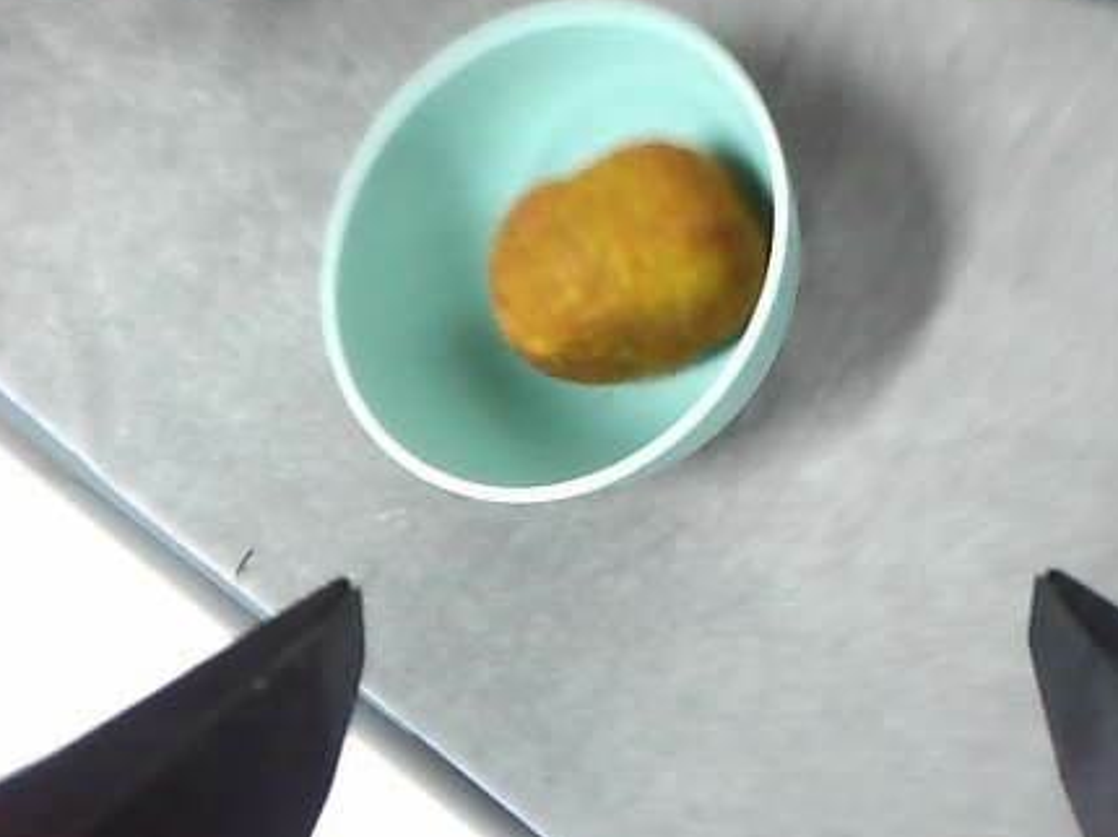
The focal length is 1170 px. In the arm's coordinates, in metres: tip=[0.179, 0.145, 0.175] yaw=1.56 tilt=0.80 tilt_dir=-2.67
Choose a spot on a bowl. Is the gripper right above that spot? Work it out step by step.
Bowl: pixel (562, 81)
Spot straight below the gripper: (1008, 673)
Offset right in the image: about -0.095 m
Offset up in the image: about 0.148 m
Image right, in the arm's axes = (cos(yaw), sin(yaw)) = (cos(1.56), sin(1.56)) = (0.011, 1.000)
Image up, in the arm's axes = (-sin(yaw), cos(yaw)) = (-1.000, 0.011)
Move = offset right * image right + offset up * image up = -0.095 * (0.011, 1.000) + 0.148 * (-1.000, 0.011) = (-0.149, -0.093) m
Goal = tip + move = (0.179, 0.145) + (-0.149, -0.093) = (0.030, 0.052) m
Length of the move = sqrt((-0.149)^2 + (-0.093)^2) = 0.176 m
Lined up (within 0.02 m)? 0.176 >= 0.02, so no
